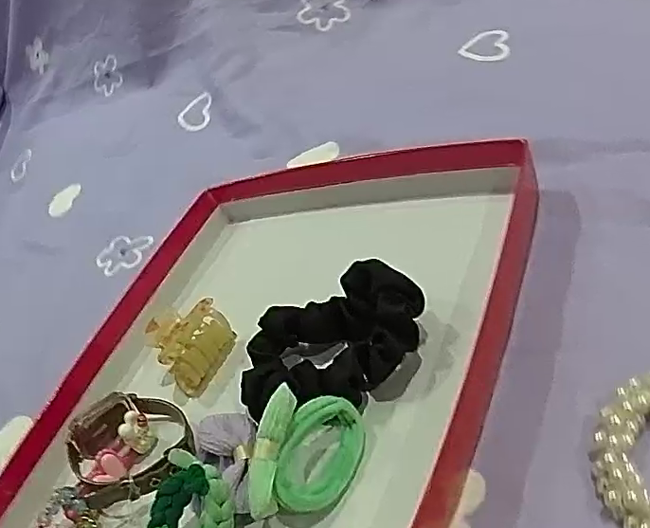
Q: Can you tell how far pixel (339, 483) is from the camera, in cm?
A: 19.1 cm
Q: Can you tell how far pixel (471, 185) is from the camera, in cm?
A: 29.4 cm
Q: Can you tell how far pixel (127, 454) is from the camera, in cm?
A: 24.4 cm
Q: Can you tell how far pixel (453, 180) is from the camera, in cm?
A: 29.8 cm
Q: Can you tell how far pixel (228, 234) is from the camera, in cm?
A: 36.8 cm
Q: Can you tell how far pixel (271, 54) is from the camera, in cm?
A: 45.1 cm
